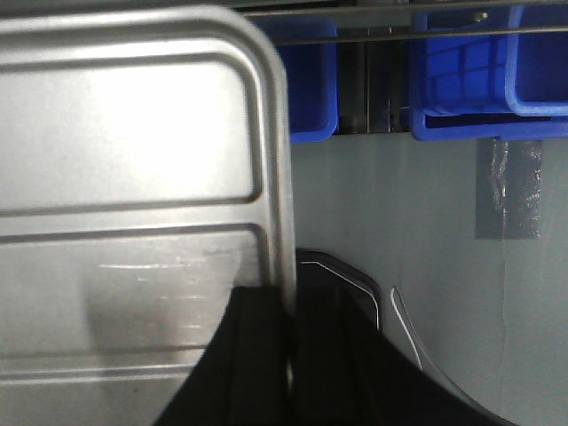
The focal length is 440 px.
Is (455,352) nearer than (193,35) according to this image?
No

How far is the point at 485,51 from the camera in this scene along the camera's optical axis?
0.572 metres

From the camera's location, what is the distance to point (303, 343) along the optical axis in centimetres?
9.2

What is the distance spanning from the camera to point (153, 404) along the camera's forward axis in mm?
140

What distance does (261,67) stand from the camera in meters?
0.115

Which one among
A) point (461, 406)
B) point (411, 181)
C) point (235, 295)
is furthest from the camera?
point (411, 181)

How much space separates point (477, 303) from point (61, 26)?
96.6 centimetres

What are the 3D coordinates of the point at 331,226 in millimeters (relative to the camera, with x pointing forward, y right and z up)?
(1070, 116, -69)

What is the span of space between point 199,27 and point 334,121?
0.725 m

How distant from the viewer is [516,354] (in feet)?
3.167

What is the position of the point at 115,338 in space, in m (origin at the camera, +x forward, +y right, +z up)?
(0.134, -0.051, -0.043)

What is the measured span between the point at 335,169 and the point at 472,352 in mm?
519

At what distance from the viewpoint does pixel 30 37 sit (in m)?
0.112

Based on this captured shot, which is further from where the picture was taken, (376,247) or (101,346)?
(376,247)

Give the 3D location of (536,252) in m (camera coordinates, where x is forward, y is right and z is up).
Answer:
(0.904, 0.516, -0.110)

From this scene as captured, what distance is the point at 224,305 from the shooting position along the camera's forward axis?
0.130 metres

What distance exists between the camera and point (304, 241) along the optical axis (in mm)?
1250

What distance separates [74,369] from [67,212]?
0.052 meters

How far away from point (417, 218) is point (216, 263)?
32.71 inches

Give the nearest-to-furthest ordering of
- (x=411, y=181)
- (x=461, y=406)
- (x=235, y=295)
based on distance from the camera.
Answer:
(x=461, y=406)
(x=235, y=295)
(x=411, y=181)

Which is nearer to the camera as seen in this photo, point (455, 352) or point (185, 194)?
point (185, 194)

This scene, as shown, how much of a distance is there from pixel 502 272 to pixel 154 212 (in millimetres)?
947

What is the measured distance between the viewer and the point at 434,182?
912 millimetres
